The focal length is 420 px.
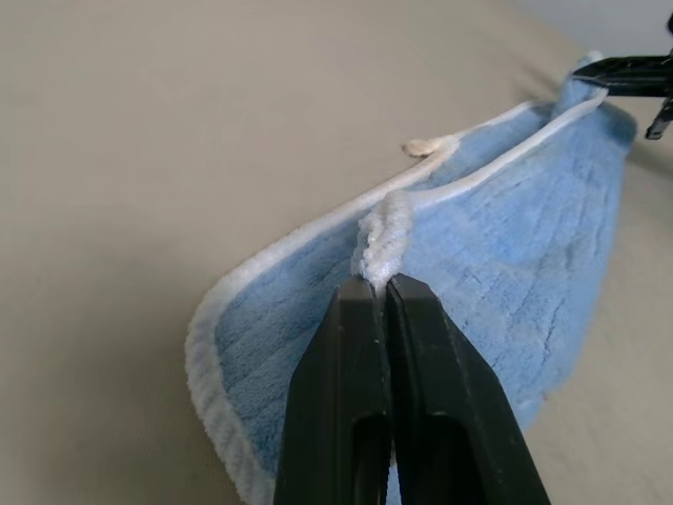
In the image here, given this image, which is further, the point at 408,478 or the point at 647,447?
the point at 647,447

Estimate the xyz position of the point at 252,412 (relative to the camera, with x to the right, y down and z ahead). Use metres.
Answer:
(-0.020, 0.038, 0.098)

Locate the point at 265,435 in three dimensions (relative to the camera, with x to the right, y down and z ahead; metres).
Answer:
(-0.016, 0.042, 0.095)

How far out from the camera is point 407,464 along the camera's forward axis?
0.210 feet

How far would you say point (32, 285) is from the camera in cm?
12.7

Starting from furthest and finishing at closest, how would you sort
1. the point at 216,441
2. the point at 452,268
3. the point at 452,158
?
1. the point at 452,158
2. the point at 452,268
3. the point at 216,441

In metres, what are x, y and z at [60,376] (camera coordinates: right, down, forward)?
(-0.076, 0.034, 0.113)

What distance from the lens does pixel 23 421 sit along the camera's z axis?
10.5 centimetres

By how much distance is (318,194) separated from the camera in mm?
194

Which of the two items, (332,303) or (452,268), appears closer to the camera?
(332,303)

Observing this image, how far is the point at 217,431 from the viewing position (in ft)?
0.321

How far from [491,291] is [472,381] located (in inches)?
3.55

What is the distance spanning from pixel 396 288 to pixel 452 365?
22 mm

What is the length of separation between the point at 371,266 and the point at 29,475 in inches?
3.81

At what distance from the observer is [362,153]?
0.229 metres

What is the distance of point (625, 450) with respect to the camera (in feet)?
0.554

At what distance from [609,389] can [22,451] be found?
8.44 inches

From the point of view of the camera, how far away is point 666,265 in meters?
0.264

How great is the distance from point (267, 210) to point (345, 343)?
0.386 ft

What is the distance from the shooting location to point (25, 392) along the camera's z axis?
0.109 m

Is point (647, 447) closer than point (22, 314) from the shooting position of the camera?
No

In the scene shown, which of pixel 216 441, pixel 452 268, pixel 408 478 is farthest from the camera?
pixel 452 268
